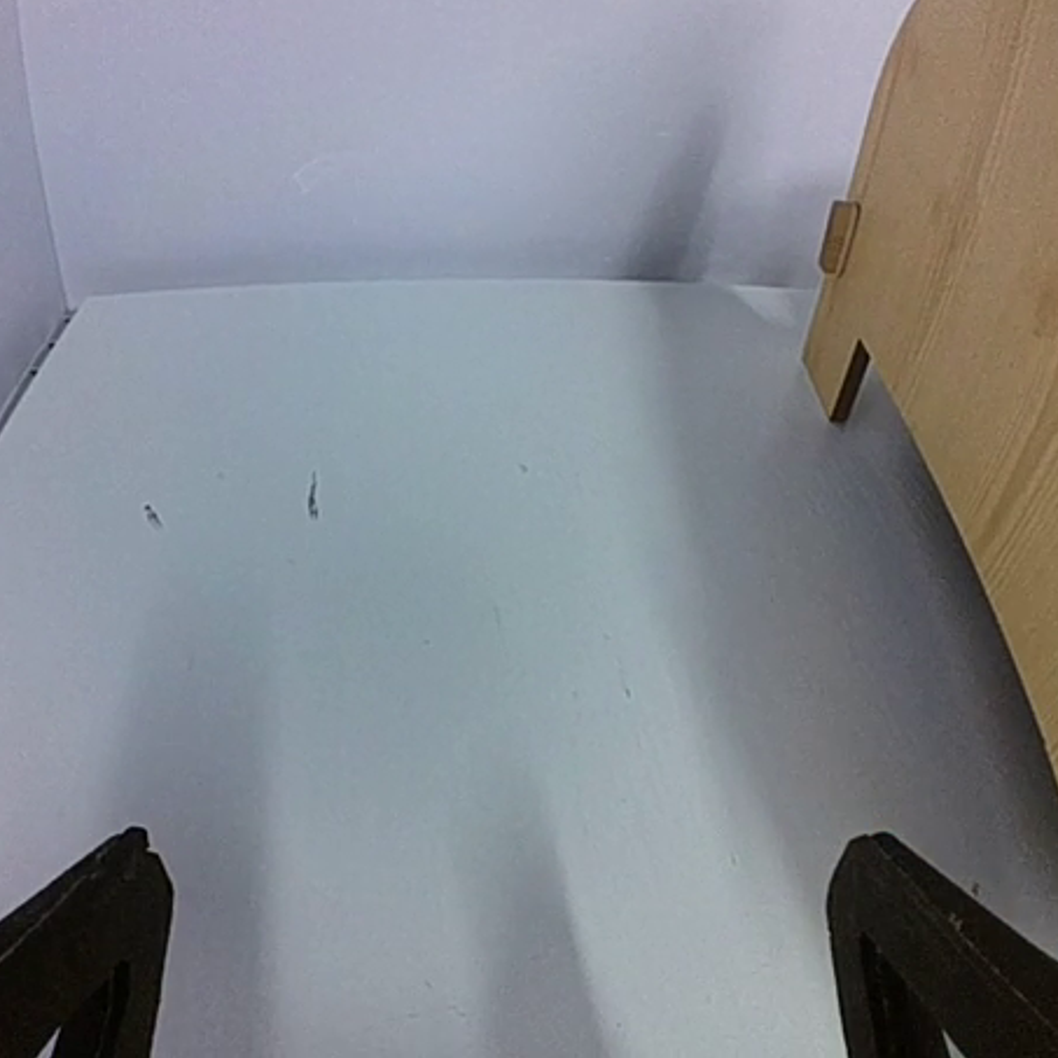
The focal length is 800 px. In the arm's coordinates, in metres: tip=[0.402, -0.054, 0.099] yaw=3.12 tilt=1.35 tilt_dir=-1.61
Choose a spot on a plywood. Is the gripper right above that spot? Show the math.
Plywood: at (1054, 288)
Where the gripper would land: (478, 1045)
Gap right in the picture: about 0.157 m
Gap up in the picture: about 0.141 m
Picture right, in the arm's axes = (cos(yaw), sin(yaw)) = (cos(3.12), sin(3.12)) = (-1.000, 0.022)
Picture up, in the arm's axes = (-sin(yaw), cos(yaw)) = (-0.022, -1.000)
Move = gap right * picture right + gap up * picture up = 0.157 * (-1.000, 0.022) + 0.141 * (-0.022, -1.000) = (-0.160, -0.138) m
Target = tip + move = (0.402, -0.054) + (-0.160, -0.138) = (0.242, -0.192) m
Length of the move = sqrt((-0.160)^2 + (-0.138)^2) = 0.211 m
Lined up (within 0.02 m)? 0.211 >= 0.02, so no
